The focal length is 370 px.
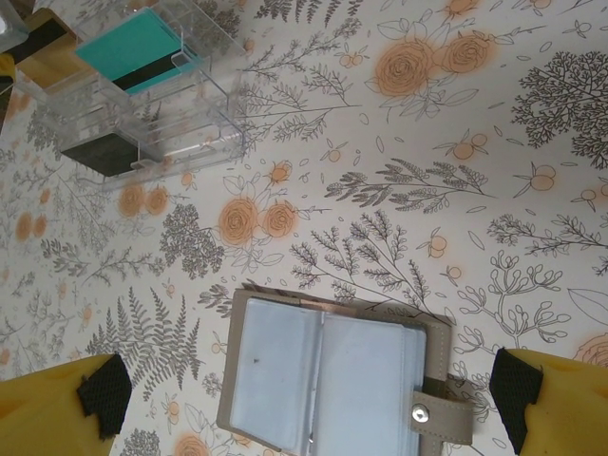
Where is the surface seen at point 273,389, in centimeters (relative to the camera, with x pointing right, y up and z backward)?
(-2.3, -11.2, -25.6)

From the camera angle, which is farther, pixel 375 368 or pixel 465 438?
pixel 375 368

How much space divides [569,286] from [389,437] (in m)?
0.129

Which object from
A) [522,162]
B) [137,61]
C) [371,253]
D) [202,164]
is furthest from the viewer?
[202,164]

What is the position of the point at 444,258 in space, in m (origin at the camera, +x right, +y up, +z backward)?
(0.084, -0.019, -0.227)

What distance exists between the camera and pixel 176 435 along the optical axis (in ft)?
0.994

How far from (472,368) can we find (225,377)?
173 millimetres

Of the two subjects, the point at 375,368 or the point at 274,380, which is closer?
the point at 375,368

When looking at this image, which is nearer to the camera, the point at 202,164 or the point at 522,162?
the point at 522,162

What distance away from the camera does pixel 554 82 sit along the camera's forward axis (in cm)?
21.4

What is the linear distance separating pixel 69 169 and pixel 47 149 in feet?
0.232

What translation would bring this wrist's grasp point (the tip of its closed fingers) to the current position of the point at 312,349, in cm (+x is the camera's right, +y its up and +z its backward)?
(0.2, -4.5, -15.4)

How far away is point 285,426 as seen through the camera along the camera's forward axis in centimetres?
24.7

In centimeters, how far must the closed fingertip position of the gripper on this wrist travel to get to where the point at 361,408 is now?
15.2

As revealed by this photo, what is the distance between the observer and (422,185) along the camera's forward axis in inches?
9.48

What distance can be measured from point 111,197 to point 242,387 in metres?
0.260

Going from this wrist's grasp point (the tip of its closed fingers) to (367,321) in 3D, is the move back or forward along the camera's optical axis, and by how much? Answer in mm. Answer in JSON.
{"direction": "forward", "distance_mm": 132}

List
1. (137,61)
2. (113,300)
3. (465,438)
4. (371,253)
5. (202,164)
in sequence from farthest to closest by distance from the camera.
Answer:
(113,300) → (202,164) → (137,61) → (371,253) → (465,438)

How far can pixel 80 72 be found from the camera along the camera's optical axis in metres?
0.321

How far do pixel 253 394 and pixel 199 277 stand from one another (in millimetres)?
109

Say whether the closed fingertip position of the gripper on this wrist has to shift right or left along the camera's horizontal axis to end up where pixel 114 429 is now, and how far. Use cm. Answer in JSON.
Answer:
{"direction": "left", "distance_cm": 4.7}

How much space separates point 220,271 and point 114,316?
5.55 inches

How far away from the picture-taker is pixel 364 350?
22.5 cm

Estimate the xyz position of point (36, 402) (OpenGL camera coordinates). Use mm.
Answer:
(-49, -31, -66)

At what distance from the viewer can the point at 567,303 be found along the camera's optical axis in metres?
0.193

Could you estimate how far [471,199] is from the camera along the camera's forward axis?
0.225 meters

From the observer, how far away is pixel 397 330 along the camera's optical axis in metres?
0.215
